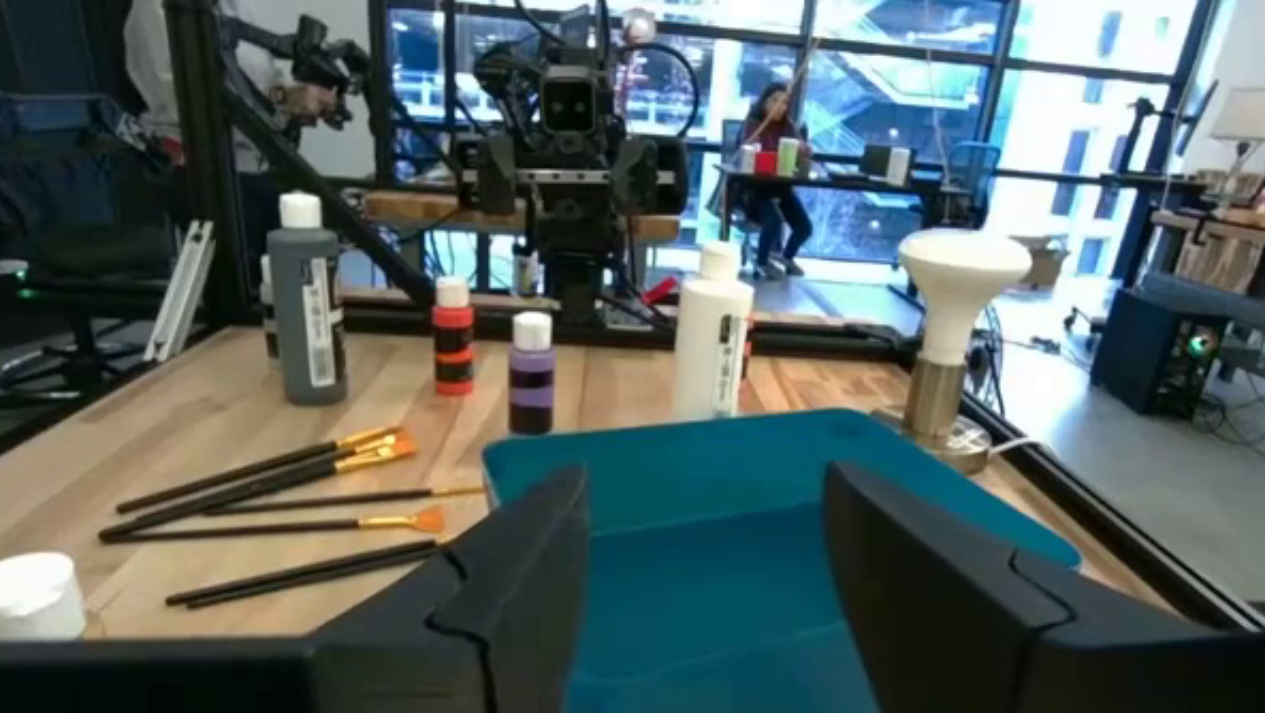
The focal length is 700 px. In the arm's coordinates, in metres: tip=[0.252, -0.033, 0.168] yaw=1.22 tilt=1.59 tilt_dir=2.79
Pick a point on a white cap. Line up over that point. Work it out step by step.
White cap: at (534, 321)
Going straight down, the gripper lands: below the image
Offset right in the image ≈ -0.093 m
Offset up in the image ≈ 0.381 m
Image right, in the arm's axes = (cos(yaw), sin(yaw)) = (cos(1.22), sin(1.22)) = (0.344, 0.939)
Image up, in the arm's axes = (-sin(yaw), cos(yaw)) = (-0.939, 0.344)
Move = offset right × image right + offset up × image up = -0.093 × (0.344, 0.939) + 0.381 × (-0.939, 0.344) = (-0.390, 0.044) m
Target = tip + move = (0.252, -0.033) + (-0.390, 0.044) = (-0.138, 0.011) m
Distance to move = √((-0.390)² + 0.044²) = 0.392 m
Lined up before the move (within 0.02 m)? 0.392 ≥ 0.02, so no
